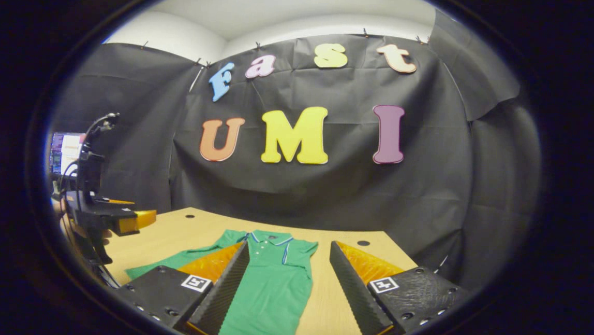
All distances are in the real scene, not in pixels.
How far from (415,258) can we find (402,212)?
11.11 inches

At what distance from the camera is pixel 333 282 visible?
1.085 ft

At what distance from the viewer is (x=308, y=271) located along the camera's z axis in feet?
1.256

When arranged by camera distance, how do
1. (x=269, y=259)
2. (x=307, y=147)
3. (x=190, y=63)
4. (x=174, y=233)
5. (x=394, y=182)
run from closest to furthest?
1. (x=269, y=259)
2. (x=174, y=233)
3. (x=394, y=182)
4. (x=307, y=147)
5. (x=190, y=63)

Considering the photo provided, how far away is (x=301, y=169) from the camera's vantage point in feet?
2.589

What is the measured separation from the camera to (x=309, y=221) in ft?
2.586

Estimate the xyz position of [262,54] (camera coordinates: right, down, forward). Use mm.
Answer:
(-252, -969, 946)

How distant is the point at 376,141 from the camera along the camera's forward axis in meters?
0.673

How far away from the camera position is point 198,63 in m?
1.061

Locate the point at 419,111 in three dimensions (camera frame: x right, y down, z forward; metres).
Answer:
(0.596, -0.310, 0.596)

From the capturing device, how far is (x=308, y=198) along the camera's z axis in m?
0.785

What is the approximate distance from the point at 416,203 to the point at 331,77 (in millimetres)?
842

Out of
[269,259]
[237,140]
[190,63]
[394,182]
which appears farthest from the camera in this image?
[190,63]

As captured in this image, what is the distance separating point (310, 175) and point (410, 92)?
28.22 inches

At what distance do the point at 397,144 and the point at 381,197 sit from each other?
279 mm

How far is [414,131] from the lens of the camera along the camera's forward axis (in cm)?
61.0

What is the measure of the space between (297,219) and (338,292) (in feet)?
1.742

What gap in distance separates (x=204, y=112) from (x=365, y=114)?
1.049 meters

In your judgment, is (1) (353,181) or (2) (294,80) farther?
(2) (294,80)

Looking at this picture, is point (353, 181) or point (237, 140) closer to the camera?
point (353, 181)

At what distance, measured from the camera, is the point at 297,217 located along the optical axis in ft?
2.638

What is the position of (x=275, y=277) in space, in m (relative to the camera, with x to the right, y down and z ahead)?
(-0.057, 0.336, 0.354)

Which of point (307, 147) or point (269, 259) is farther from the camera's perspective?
point (307, 147)
